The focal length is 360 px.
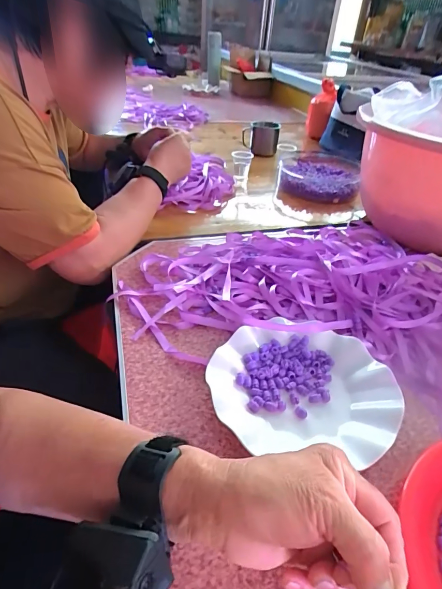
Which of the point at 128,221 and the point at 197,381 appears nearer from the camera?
the point at 197,381

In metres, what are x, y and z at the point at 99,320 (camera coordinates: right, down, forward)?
(-0.304, 0.065, 0.911)

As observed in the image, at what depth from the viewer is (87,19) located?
1.918ft

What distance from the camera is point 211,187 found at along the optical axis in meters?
0.745

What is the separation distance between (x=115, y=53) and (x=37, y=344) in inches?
20.16

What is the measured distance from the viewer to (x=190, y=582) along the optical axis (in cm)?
24.1

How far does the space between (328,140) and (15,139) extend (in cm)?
94.7

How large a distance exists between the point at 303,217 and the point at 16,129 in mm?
570

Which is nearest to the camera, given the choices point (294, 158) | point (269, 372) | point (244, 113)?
point (269, 372)

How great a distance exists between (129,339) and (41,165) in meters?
0.252

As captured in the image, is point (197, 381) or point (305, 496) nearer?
point (305, 496)

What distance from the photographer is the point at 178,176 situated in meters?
0.679

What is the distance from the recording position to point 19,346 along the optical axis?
0.624 m

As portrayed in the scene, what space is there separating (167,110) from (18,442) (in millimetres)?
1295

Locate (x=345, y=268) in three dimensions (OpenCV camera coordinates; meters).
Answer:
(0.166, -0.033, 0.476)

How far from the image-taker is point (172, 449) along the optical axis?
0.783 feet

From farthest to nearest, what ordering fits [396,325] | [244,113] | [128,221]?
[244,113] → [128,221] → [396,325]

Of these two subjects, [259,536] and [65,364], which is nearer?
[259,536]

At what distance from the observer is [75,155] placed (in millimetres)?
829

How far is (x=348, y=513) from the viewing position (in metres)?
0.189

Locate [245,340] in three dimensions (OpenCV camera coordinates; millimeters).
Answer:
(28, 52, 403)

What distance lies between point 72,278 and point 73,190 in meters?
0.122

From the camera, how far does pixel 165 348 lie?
40.9 cm
